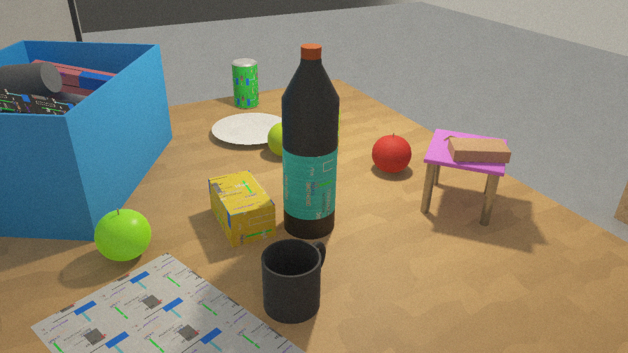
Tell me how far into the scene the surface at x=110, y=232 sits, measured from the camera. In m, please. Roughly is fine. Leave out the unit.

0.72

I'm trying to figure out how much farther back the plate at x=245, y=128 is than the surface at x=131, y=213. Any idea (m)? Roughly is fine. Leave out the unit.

0.45

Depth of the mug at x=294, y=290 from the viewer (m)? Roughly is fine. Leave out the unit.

0.62

